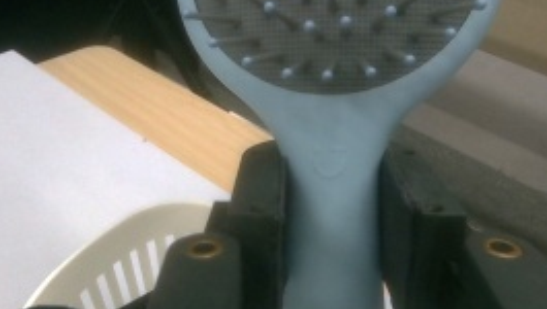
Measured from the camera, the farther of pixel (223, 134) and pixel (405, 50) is pixel (223, 134).
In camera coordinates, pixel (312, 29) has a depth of 0.087 m.
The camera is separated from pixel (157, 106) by 0.445 m.
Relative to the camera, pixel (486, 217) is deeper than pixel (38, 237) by 1.072 m.
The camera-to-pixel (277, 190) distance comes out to 0.083 m.
